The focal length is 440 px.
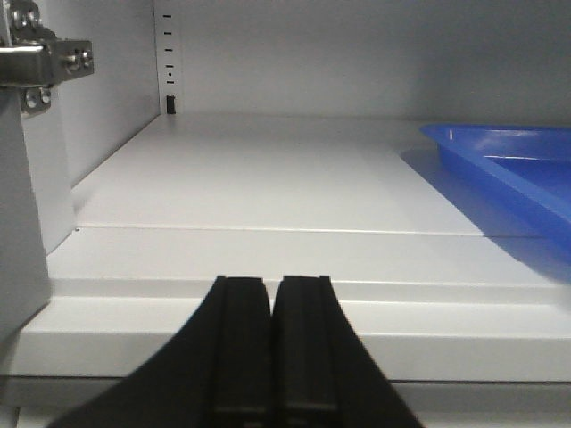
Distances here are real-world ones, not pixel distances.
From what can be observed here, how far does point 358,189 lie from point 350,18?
0.321m

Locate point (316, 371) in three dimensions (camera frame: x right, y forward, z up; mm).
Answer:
(7, 77, -31)

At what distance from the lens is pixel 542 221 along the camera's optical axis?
24.4 cm

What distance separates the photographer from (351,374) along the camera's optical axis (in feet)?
0.257

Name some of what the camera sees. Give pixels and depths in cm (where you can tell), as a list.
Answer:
- door hinge (41, 62): 16.1 cm
- tray (500, 156)

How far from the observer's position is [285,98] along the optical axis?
59.3cm

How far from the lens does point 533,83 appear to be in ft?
1.956

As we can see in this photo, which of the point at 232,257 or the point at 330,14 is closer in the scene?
the point at 232,257

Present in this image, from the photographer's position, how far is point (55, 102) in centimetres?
21.2

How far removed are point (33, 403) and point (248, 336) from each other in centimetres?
15.7

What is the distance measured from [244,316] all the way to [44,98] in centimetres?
15.3

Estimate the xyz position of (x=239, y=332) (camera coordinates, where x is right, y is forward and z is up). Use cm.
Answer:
(-0.7, 8.8, -2.8)

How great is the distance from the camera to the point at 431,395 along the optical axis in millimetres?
199

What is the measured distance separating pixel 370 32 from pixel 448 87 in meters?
0.130

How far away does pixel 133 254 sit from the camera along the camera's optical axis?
0.736 ft

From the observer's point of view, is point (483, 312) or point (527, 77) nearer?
point (483, 312)

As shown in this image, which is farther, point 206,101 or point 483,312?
point 206,101

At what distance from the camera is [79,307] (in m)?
0.191
